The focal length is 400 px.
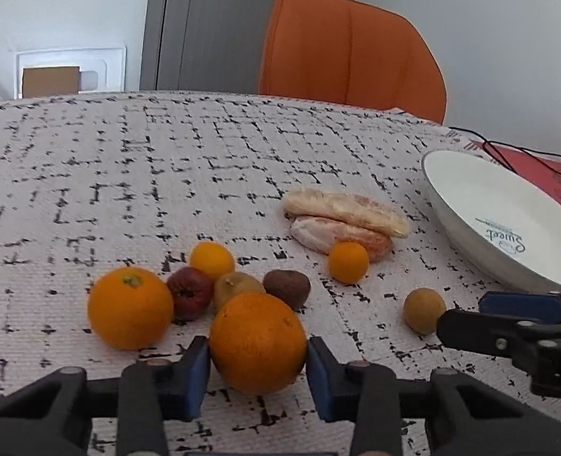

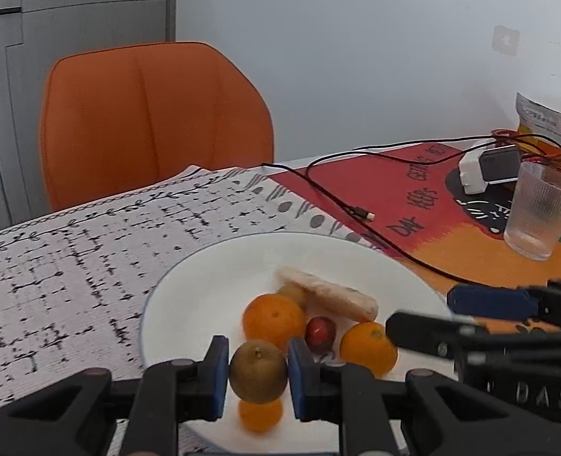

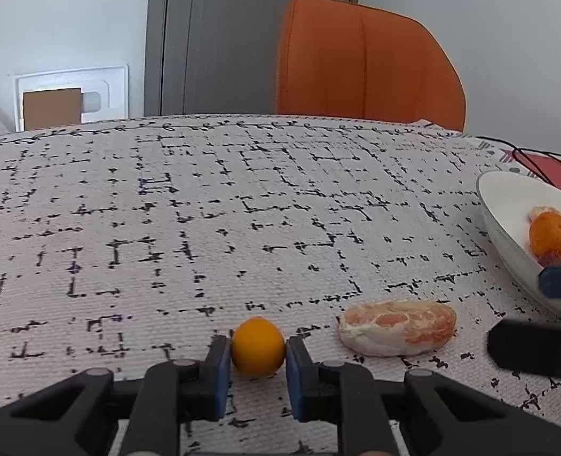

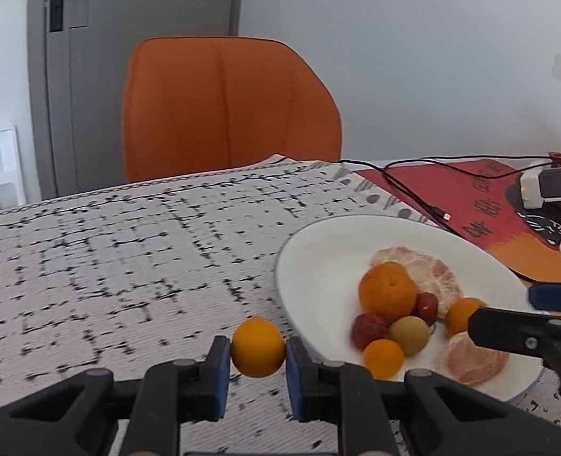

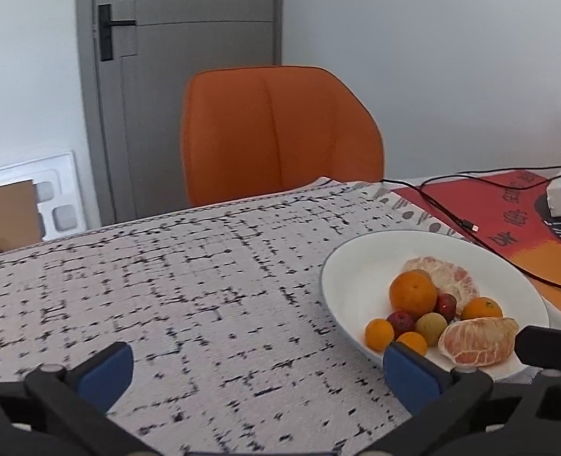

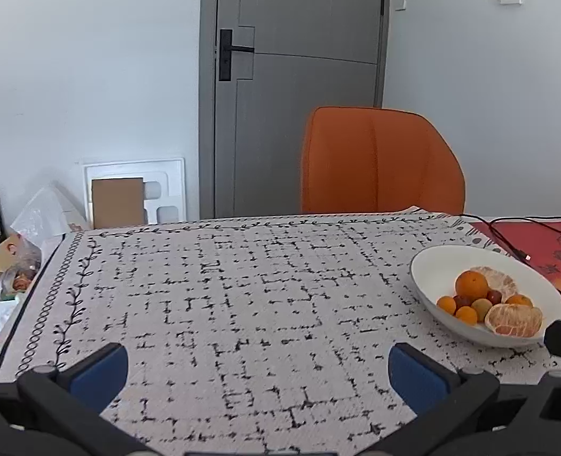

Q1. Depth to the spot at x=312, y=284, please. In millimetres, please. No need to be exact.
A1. The depth is 462 millimetres.

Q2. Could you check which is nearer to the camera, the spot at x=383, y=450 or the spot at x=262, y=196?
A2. The spot at x=383, y=450 is nearer.

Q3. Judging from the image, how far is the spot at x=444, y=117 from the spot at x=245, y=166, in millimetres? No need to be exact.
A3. About 916 millimetres, straight-line.

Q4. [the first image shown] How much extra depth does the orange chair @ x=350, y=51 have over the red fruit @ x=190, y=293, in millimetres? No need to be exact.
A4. The orange chair @ x=350, y=51 is 612 millimetres farther back.

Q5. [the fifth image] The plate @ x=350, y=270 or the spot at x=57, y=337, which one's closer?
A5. the spot at x=57, y=337

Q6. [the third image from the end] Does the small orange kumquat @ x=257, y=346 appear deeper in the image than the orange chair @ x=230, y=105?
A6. no

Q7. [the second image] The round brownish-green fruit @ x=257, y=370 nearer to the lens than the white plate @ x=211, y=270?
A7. yes

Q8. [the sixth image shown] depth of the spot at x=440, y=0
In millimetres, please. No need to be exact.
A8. About 1315 millimetres.

